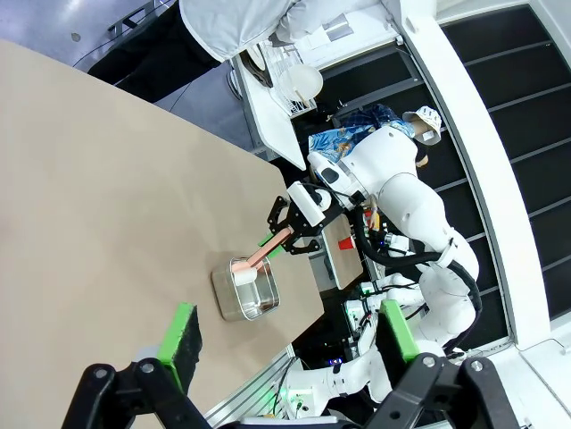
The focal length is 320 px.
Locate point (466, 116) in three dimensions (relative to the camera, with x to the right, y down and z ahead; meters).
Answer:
(2.415, -1.357, 3.687)

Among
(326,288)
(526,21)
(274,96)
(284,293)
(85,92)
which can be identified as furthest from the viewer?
(526,21)

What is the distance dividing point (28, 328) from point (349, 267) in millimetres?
2315

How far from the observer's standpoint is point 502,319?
11.901 feet

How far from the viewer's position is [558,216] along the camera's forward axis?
3218mm

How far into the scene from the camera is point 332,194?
0.560m

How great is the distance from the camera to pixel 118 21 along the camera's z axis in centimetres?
163.1

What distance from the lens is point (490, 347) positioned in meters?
3.632

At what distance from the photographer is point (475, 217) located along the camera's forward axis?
3807mm

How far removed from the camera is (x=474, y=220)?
12.495ft

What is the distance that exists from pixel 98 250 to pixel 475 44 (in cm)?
509.3

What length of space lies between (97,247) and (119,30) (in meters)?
1.961

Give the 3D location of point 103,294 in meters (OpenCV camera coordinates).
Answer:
(-0.237, 0.099, 0.373)

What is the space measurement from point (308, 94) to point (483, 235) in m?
3.364

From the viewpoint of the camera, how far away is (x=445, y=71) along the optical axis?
376.9 centimetres

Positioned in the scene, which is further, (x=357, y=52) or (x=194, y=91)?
(x=357, y=52)

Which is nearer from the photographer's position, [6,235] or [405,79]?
[6,235]
